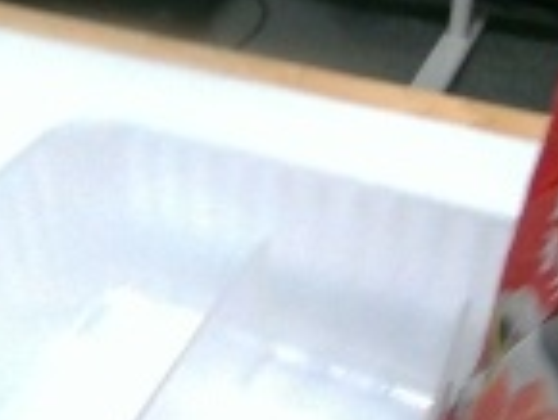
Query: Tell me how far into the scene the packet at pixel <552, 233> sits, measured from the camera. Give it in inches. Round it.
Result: Depth: 10 inches.
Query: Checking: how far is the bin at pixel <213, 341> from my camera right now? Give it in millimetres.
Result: The bin at pixel <213, 341> sits about 297 millimetres away.
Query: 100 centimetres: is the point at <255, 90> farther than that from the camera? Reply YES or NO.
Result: NO
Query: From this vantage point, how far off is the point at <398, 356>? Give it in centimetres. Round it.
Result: The point at <398, 356> sits about 34 centimetres away.
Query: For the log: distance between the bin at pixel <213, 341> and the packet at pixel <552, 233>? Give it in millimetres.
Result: About 118 millimetres.
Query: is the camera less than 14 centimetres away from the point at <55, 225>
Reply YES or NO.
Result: NO
